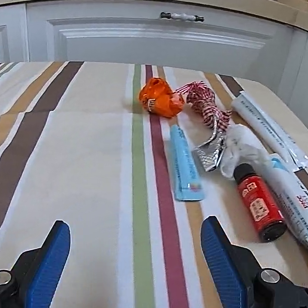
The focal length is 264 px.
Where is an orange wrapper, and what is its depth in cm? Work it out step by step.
Pixel: (158, 98)
Edges: (145, 84), (176, 116)
Apparent size = √((176 − 145)² + (116 − 84)²) = 45 px
Real size ≈ 5.2 cm
Depth = focal length × real size ÷ apparent size = 264 × 5.2 ÷ 45 = 30.5 cm
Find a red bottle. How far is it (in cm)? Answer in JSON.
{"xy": [257, 204], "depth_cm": 18.0}
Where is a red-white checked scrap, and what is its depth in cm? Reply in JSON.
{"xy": [206, 105], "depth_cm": 30.1}
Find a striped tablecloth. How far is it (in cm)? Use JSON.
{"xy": [2, 180], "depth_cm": 20.7}
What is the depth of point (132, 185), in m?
0.21
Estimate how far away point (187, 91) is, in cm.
31.3
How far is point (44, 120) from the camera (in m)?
0.29
